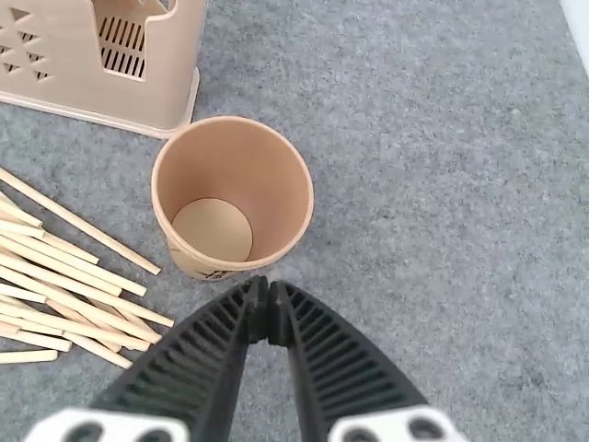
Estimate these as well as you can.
Q: Now determine: the spot at (414, 249) or the open cup @ (231, 193), which is farther from the camera?
A: The spot at (414, 249)
Q: Report the point-to-point distance between the spot at (542, 322) and the open cup @ (231, 193). Answer in centimeters.
A: 27.5 cm
Q: Tell which is farther away: the spot at (249, 250) or the spot at (363, 111).
A: The spot at (363, 111)
Q: Estimate how far from the lens the spot at (56, 332) is. Answer in centimeters.
A: 22.3 cm
